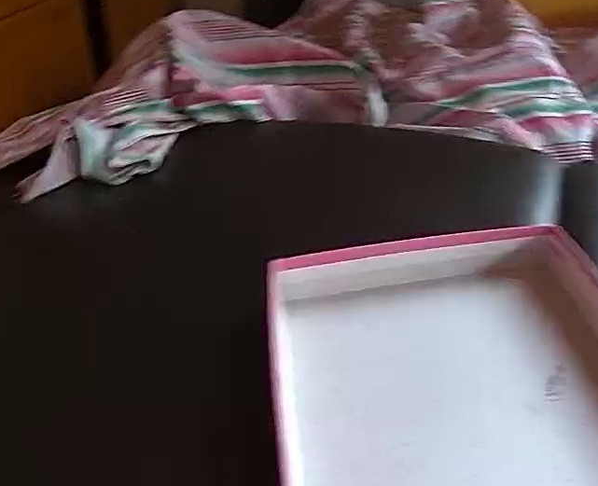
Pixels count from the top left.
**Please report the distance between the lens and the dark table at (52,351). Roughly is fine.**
From the viewpoint of this photo, the dark table at (52,351) is 372mm away.

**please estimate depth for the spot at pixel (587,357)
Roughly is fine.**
The depth of the spot at pixel (587,357) is 289mm.

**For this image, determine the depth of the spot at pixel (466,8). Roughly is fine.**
The range from the camera to the spot at pixel (466,8) is 869mm.

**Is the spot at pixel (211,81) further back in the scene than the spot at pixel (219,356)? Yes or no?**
Yes

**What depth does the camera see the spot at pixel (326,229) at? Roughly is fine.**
Relative to the camera, the spot at pixel (326,229) sits at a depth of 448mm.

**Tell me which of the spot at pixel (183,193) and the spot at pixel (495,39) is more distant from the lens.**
Between the spot at pixel (183,193) and the spot at pixel (495,39), the object deeper in the scene is the spot at pixel (495,39).

